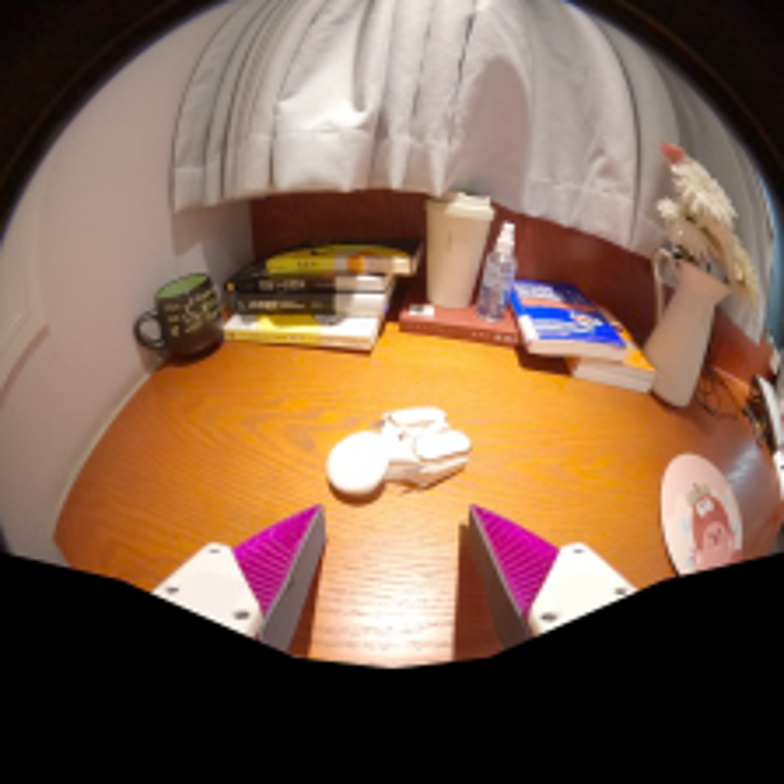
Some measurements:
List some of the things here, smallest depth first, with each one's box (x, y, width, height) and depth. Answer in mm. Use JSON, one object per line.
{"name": "white plastic device", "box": [528, 542, 109, 95], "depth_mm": 70}
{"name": "white plastic device", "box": [154, 542, 108, 95], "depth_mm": 72}
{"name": "white plastic device", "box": [326, 406, 146, 91], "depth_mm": 220}
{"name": "black mug", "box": [133, 273, 91, 84], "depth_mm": 294}
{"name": "book", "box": [567, 304, 87, 88], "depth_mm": 317}
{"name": "white tumbler", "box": [427, 192, 67, 116], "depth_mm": 328}
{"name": "clear spray bottle", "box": [476, 224, 42, 98], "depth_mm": 343}
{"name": "book", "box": [224, 315, 161, 35], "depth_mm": 356}
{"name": "book", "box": [511, 280, 115, 80], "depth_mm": 365}
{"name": "book", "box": [266, 242, 154, 34], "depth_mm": 365}
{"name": "book", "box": [228, 287, 164, 28], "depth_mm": 366}
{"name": "book", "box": [224, 262, 168, 32], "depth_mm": 379}
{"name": "book", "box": [399, 290, 123, 56], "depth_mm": 403}

